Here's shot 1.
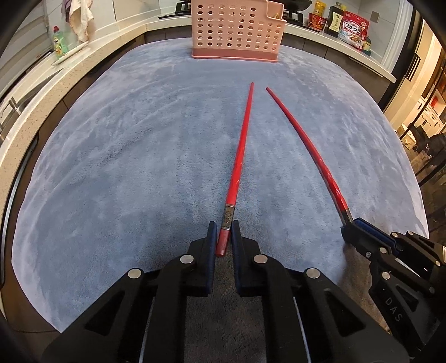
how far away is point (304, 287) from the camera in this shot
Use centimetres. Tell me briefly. 5.6 centimeters, roughly.
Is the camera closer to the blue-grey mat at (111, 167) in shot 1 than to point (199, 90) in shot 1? Yes
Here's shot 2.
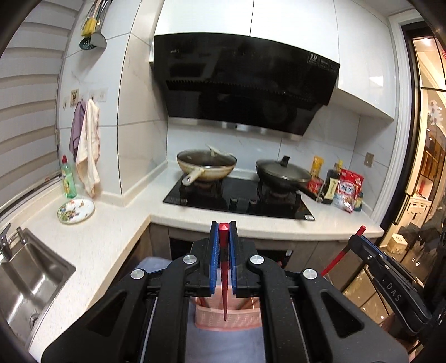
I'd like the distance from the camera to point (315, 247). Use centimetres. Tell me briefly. Roughly 72.5 centimeters from the viewpoint.
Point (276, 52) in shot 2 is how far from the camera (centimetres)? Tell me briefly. 57.0 centimeters.
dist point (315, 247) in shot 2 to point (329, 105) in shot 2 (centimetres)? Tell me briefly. Close to 97.0 centimeters.
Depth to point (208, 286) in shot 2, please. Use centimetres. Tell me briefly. I'd say 6.5 centimeters.
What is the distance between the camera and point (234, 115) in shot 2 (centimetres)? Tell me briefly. Somewhere near 97.9 centimeters.
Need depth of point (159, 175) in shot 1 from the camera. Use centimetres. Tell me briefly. The depth is 14.6 centimeters.
